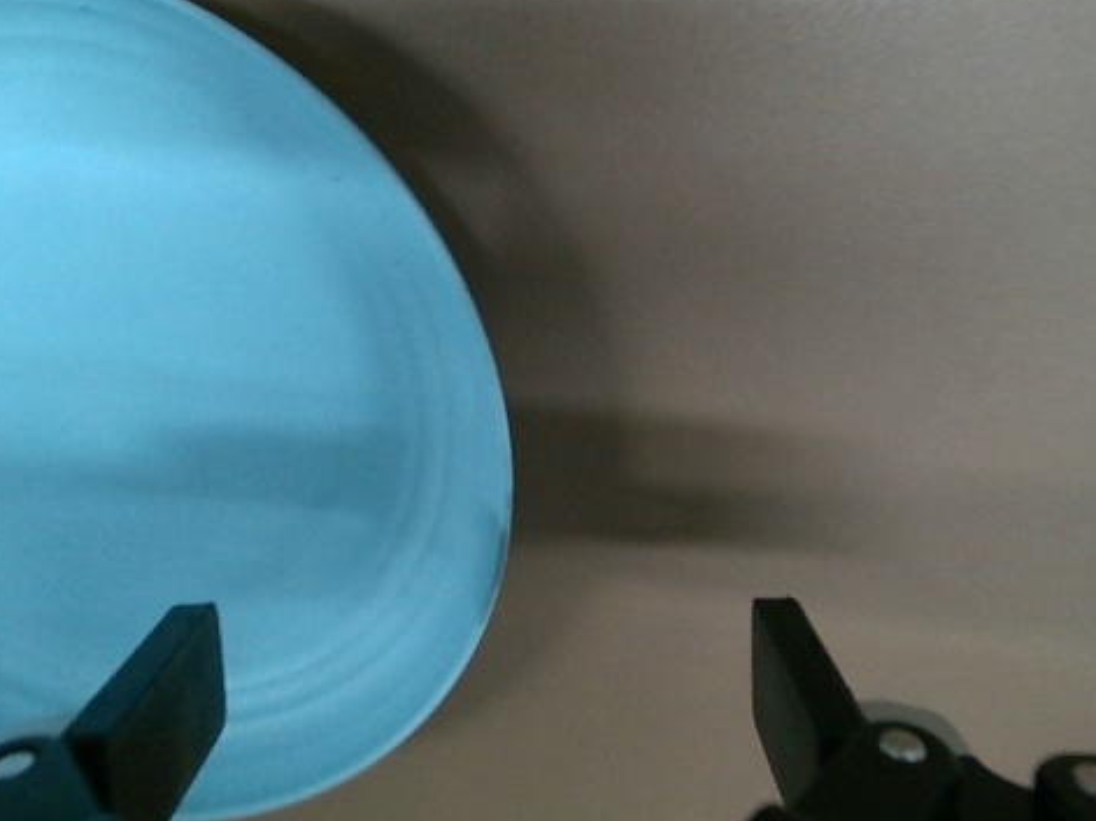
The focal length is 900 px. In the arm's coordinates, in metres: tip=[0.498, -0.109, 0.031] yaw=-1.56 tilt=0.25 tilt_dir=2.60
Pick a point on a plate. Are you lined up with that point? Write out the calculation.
Plate: at (101, 354)
Going straight down, the gripper lands at: (512, 533)
Error right in the picture ≈ -0.094 m
Error up in the picture ≈ 0.031 m
Picture right, in the arm's axes = (cos(yaw), sin(yaw)) = (cos(-1.56), sin(-1.56)) = (0.011, -1.000)
Picture up, in the arm's axes = (-sin(yaw), cos(yaw)) = (1.000, 0.011)
Move = error right × picture right + error up × picture up = -0.094 × (0.011, -1.000) + 0.031 × (1.000, 0.011) = (0.030, 0.094) m
New position = tip + move = (0.498, -0.109) + (0.030, 0.094) = (0.528, -0.015) m
Length of the move = √(0.030² + 0.094²) = 0.099 m
Lined up (within 0.02 m)? 0.099 ≥ 0.02, so no
